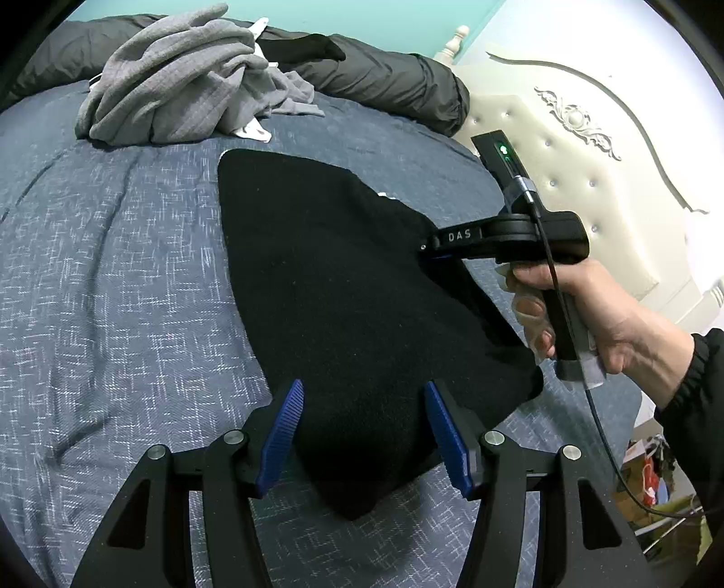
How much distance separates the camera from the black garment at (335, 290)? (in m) 0.180 meters
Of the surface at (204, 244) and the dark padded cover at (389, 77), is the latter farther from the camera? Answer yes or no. yes
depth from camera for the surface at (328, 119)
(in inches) 20.4 inches
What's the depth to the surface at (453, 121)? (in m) 0.821 meters
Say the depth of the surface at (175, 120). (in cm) 21.7 centimeters
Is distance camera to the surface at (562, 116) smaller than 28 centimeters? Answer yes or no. no
